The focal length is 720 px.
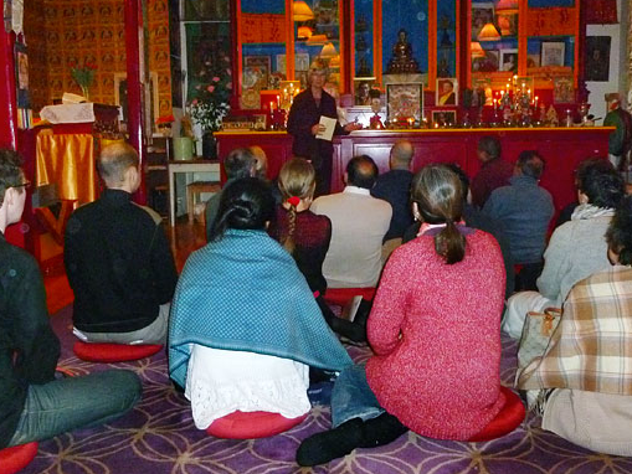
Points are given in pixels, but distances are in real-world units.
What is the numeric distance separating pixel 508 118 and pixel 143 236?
651 cm

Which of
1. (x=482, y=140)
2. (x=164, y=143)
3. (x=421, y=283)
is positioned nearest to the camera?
(x=421, y=283)

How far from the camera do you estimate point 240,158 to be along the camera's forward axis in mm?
4183

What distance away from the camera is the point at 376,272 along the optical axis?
14.7 ft

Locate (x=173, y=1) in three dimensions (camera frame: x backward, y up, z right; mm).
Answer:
(-10106, 3292, -1999)

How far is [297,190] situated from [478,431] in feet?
5.27

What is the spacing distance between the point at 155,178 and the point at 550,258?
283 inches

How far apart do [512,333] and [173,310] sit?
2.22 metres

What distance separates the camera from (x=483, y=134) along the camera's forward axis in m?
8.43

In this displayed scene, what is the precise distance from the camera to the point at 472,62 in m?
10.4

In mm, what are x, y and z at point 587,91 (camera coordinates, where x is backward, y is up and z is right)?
(-10223, 2055, 3831)

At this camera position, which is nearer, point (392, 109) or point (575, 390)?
point (575, 390)

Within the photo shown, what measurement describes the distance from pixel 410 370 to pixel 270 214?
78 cm

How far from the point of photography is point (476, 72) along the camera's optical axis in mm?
10398

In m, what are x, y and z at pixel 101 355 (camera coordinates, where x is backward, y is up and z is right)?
(-3.76, -0.62, -1.12)

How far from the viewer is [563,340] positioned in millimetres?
2610

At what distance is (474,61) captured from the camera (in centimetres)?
1037

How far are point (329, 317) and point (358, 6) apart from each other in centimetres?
741

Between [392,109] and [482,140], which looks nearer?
[482,140]

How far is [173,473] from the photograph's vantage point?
8.58 feet

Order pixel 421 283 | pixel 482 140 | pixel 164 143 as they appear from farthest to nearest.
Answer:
1. pixel 164 143
2. pixel 482 140
3. pixel 421 283

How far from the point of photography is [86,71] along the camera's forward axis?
8839 millimetres

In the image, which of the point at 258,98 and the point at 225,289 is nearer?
the point at 225,289
